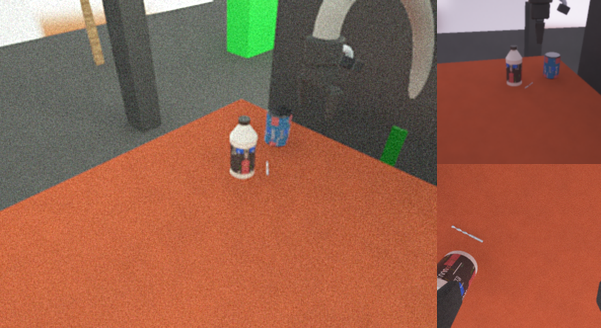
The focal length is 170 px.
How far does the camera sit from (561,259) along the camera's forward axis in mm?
346

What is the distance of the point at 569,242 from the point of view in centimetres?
33.3

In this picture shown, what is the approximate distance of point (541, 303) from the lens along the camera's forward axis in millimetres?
387

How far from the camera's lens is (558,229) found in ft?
1.063

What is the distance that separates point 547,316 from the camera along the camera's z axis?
400 mm

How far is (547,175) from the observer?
11.46 inches

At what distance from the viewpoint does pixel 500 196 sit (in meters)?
0.306

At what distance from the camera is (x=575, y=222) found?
319mm

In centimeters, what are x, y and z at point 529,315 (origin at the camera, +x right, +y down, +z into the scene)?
(2.5, 16.4, 39.9)

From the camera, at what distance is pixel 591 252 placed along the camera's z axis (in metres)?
0.340
